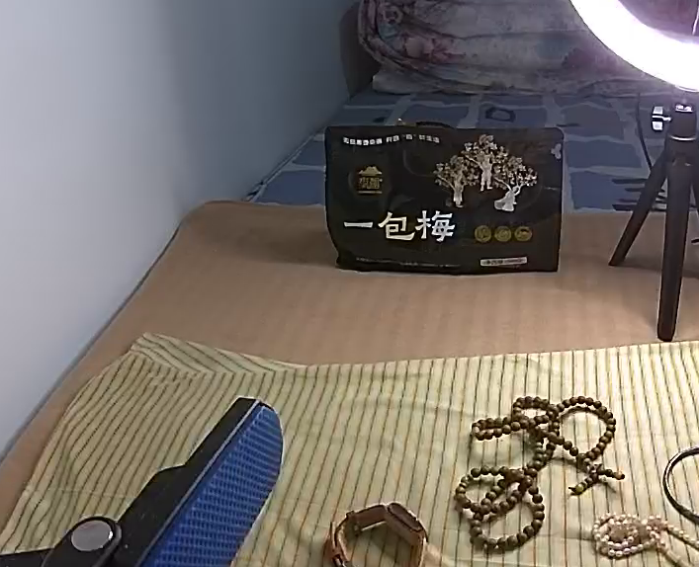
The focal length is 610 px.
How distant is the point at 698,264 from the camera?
0.569 m

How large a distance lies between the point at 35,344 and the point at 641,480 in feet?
1.681

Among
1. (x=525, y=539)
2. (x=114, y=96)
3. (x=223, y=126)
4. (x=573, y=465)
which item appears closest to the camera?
(x=525, y=539)

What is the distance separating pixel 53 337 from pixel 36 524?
0.639ft

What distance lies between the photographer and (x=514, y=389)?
0.458 metres

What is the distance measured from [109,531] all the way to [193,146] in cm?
73.4

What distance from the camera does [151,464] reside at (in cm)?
43.3

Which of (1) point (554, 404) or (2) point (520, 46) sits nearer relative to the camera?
(1) point (554, 404)

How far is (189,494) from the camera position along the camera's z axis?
0.088 m

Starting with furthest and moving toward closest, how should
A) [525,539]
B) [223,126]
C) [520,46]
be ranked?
1. [520,46]
2. [223,126]
3. [525,539]

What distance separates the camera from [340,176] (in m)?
0.607

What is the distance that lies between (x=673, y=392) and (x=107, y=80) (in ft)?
1.990

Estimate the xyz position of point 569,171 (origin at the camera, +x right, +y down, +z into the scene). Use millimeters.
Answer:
(323, -167, 848)

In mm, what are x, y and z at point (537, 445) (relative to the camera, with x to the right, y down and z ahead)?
(125, 114, 399)

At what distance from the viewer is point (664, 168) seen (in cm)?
48.9

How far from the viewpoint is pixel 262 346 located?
55.1 centimetres

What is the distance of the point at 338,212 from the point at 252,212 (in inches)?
7.34

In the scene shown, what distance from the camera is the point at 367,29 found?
3.943ft

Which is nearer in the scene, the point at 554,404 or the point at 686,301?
the point at 554,404

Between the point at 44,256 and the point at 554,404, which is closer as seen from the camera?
the point at 554,404

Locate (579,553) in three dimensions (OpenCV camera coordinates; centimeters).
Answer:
(12.9, 16.7, 32.5)

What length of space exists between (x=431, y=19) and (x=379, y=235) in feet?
2.460

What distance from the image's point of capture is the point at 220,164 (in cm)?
83.9
